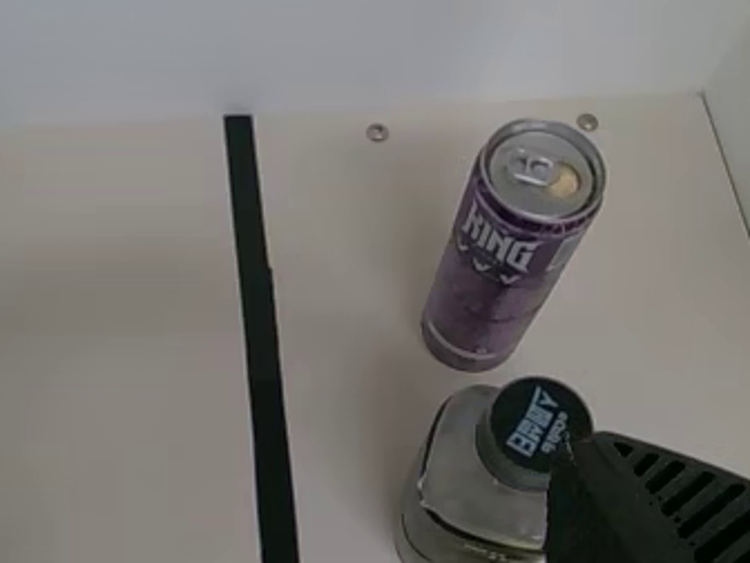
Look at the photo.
[request] Not the length, the width: how wide is the purple can, in cm? Tell me briefly.
[reply] roughly 5.4 centimeters
[request] How far would I have to move to get from the purple can at [507, 251] to the bottle at [476, 499] in a straight line, in cm? Tell me briefly.
[reply] Looks like 11.6 centimeters.
